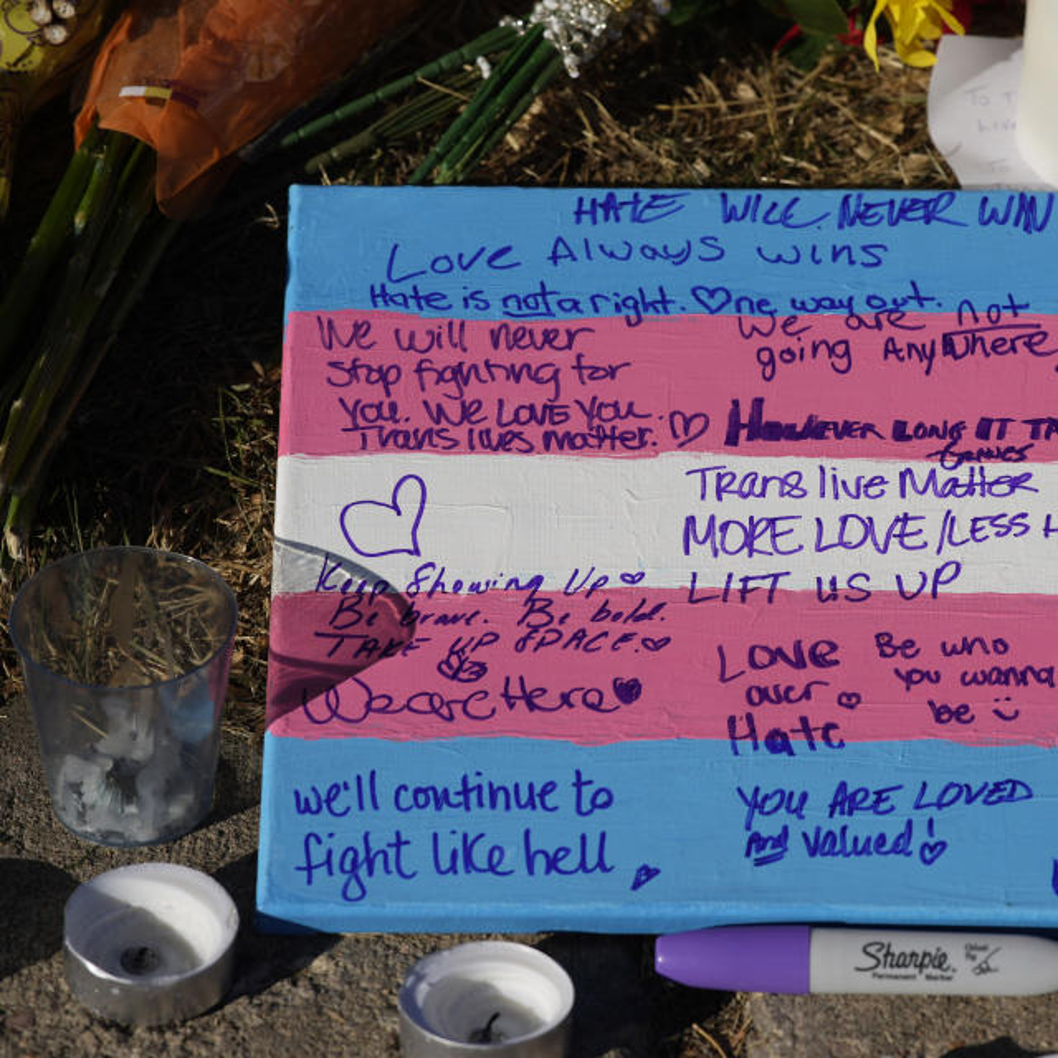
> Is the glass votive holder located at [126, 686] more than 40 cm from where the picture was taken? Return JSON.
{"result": true}
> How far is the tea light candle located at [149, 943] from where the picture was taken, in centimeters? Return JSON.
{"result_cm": 92.8}
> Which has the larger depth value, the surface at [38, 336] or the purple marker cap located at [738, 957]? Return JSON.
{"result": "surface at [38, 336]"}
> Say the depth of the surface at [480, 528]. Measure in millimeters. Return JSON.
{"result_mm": 972}
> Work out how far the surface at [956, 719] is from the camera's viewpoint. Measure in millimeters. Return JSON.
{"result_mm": 950}
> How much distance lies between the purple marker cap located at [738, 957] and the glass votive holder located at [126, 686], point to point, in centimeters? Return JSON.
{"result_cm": 22.8}
